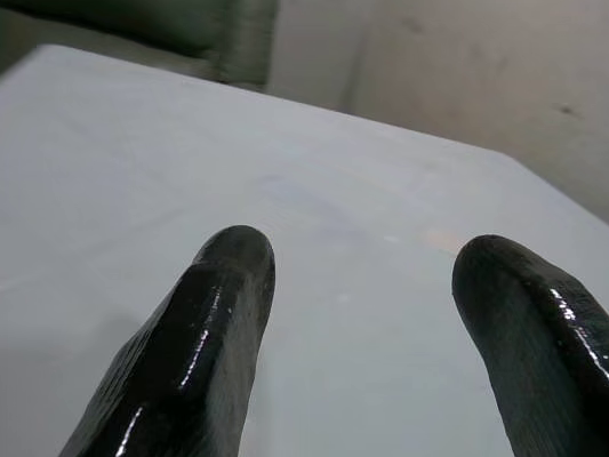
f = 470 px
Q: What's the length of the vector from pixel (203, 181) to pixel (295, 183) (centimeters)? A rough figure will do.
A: 9
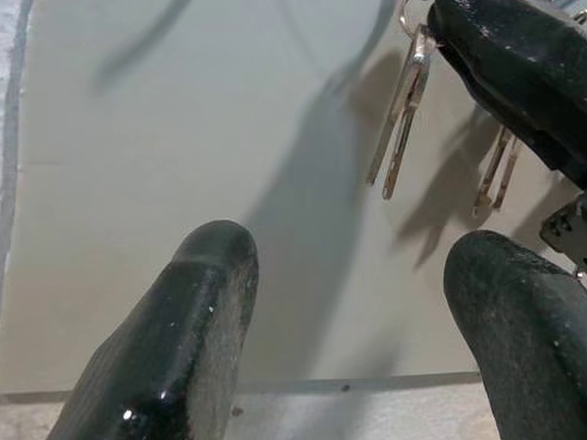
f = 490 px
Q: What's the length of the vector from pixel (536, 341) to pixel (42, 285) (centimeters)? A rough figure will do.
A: 15
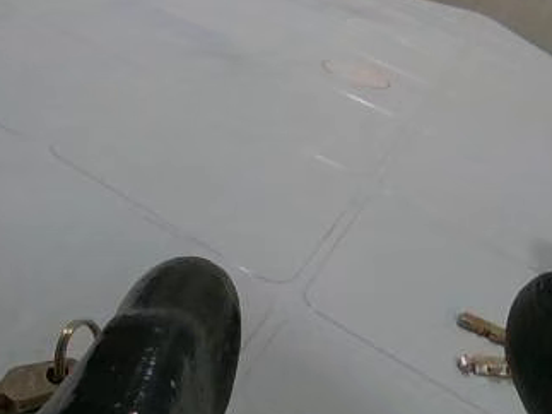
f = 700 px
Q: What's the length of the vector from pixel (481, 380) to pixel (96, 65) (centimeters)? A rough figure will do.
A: 25
